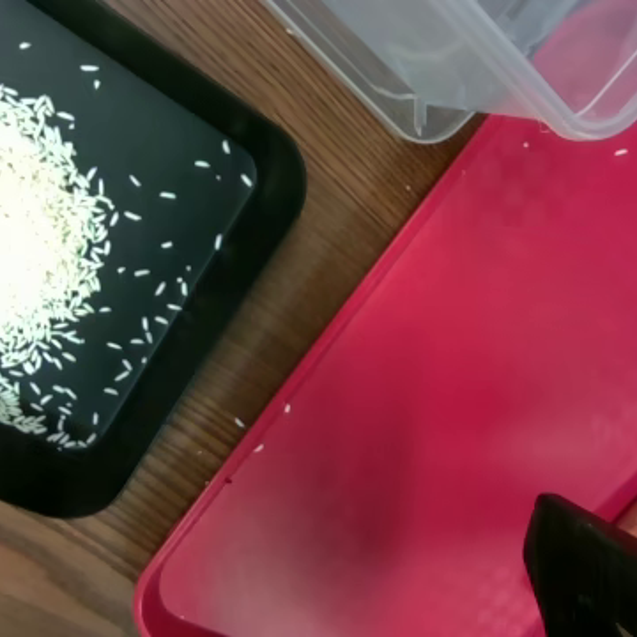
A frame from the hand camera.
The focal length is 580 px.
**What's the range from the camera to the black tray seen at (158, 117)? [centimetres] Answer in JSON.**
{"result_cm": 23.8}

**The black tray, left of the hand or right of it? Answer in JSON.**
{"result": "left"}

